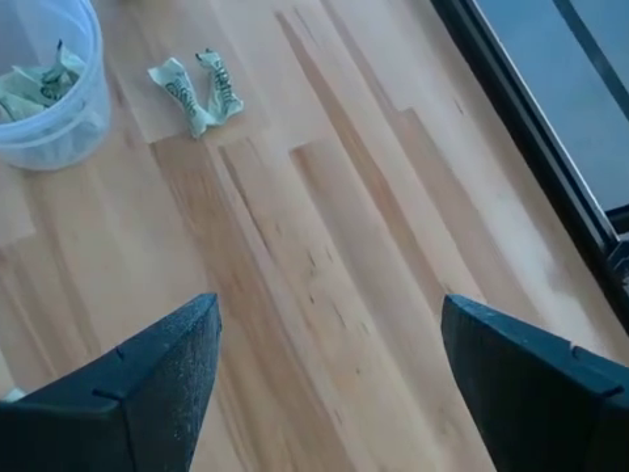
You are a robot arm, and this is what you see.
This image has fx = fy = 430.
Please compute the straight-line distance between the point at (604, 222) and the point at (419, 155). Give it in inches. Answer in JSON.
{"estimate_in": 6.3}
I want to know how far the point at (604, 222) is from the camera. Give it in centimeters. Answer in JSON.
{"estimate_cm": 35.0}
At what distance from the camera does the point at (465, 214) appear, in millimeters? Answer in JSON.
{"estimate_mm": 342}
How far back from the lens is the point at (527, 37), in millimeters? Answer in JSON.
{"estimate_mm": 1549}
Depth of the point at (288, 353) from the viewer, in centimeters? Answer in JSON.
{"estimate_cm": 28.9}
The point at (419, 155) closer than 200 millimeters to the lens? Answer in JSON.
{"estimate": false}
